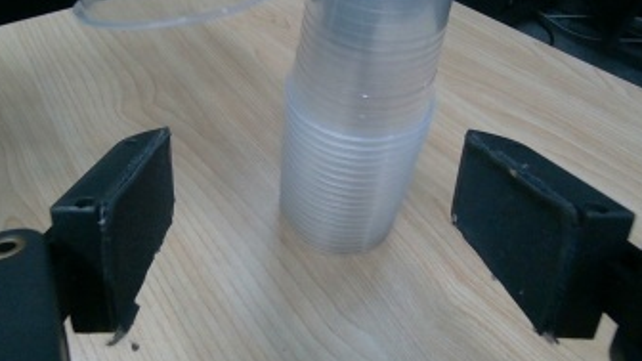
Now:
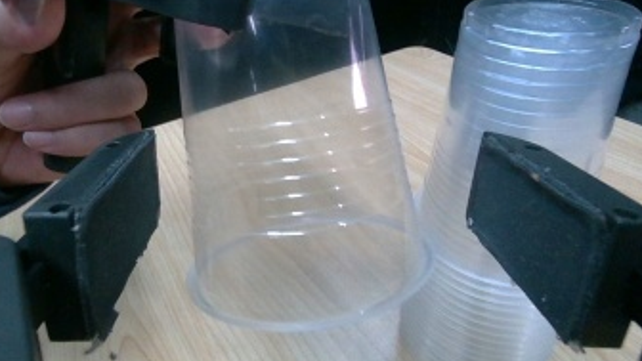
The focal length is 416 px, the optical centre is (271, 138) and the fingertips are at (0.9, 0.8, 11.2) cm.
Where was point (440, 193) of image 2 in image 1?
[306, 57]
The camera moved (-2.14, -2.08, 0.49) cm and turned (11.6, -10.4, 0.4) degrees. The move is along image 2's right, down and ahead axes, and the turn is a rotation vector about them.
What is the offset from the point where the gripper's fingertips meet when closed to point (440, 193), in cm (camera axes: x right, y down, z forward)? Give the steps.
Same point in image 1: (306, 57)
Lens distortion: small
With the camera's turn undone = (306, 57) rotated by (-11.6, 10.4, -0.4) degrees = (383, 141)
Shift in x = 383 − 440 = -57 px
Pixels from centre = 383 − 271 = 112 px
Depth = (focal length × move right − pixels from centre × move ahead) / shift = (416 × (-2.14) − 112 × 0.49) / (-57) = (-890.24 − 54.88) / (-57) = -945.12 / (-57) = 16.6 cm
Right of the camera = (x − centre x) × depth / focal length = (440 − 271) × 16.6 / 416 = 6.7 cm
Down from the camera = (y − centre y) × depth / focal length = (193 − 138) × 16.6 / 416 = 2.2 cm
From the fingertips = (right, down, depth) − fingertips = (6.7, 2.2, 16.6) − (0.9, 0.8, 11.2) = (5.8, 1.4, 5.4) cm
Between the fingers? no
